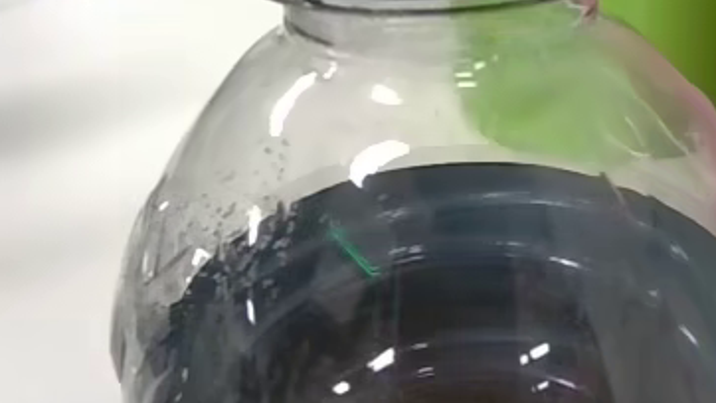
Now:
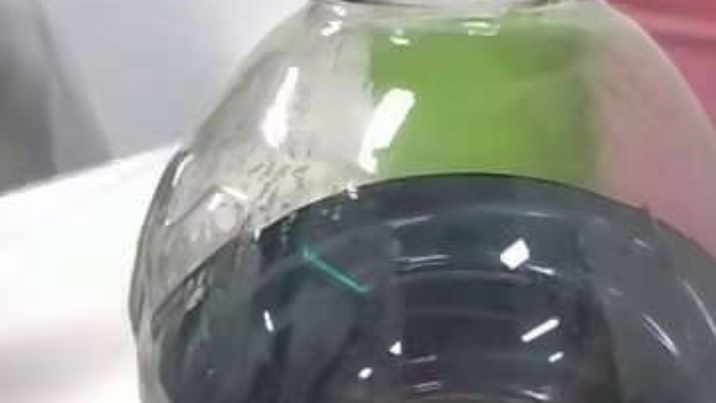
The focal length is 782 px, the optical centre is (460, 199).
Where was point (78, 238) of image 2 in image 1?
[98, 1]
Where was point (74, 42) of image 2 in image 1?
out of view
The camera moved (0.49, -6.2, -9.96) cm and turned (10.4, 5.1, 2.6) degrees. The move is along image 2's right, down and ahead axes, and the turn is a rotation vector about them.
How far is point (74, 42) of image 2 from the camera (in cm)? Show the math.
Match in image 1: out of view, so can't triangulate
Depth ≈ 124.1 cm
